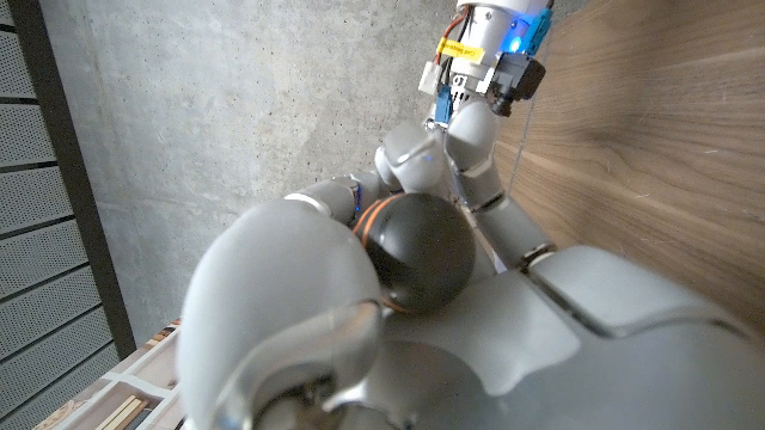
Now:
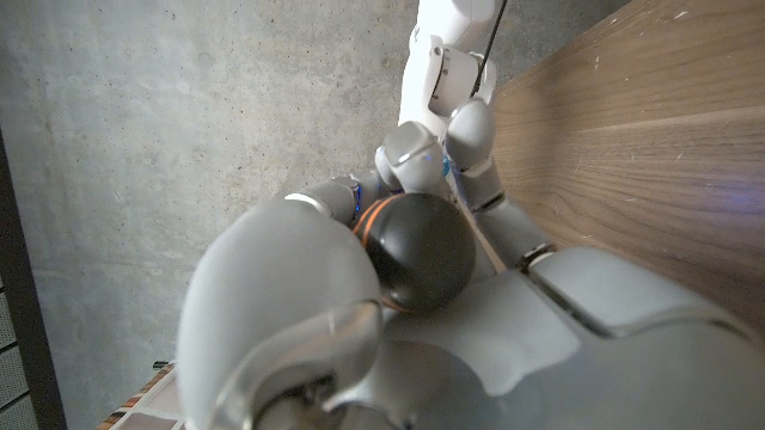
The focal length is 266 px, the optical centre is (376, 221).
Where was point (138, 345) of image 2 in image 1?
[184, 275]
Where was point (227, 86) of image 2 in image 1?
[258, 24]
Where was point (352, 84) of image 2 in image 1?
[387, 22]
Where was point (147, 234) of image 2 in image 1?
[188, 176]
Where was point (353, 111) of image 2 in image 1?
[387, 54]
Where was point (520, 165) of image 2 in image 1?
[571, 116]
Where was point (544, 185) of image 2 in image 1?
[598, 138]
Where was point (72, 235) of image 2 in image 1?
[124, 173]
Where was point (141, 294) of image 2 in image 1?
[185, 231]
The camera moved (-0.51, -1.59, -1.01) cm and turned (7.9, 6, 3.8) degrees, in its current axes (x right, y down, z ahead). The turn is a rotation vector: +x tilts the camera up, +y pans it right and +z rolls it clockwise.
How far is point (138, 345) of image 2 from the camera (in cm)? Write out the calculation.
Match in image 1: (184, 275)
Lens distortion: small, but non-square pixels can throw off triangulation
Depth by eye ≈ 106.2 cm
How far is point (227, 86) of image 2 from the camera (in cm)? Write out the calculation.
Match in image 1: (258, 24)
Lens distortion: small, but non-square pixels can throw off triangulation
Depth by eye ≈ 84.9 cm
